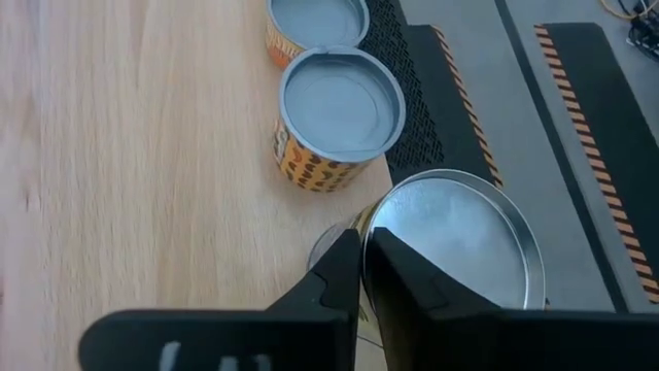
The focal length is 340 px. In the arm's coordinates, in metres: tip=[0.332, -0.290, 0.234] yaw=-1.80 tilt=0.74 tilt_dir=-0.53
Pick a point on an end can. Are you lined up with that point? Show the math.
End can: at (452, 247)
Spot straight below the gripper: (311, 273)
Error right in the image ≈ 0.029 m
Error up in the image ≈ 0.001 m
Image right, in the arm's axes = (cos(yaw), sin(yaw)) = (cos(-1.80), sin(-1.80)) = (-0.227, -0.974)
Image up, in the arm's axes = (-sin(yaw), cos(yaw)) = (0.974, -0.227)
Move = error right × image right + error up × image up = 0.029 × (-0.227, -0.974) + 0.001 × (0.974, -0.227) = (-0.006, -0.028) m
Target = tip + move = (0.332, -0.290) + (-0.006, -0.028) = (0.326, -0.318) m
Distance to move = √((-0.006)² + (-0.028)²) = 0.029 m
Lined up (within 0.02 m)? 0.029 ≥ 0.02, so no
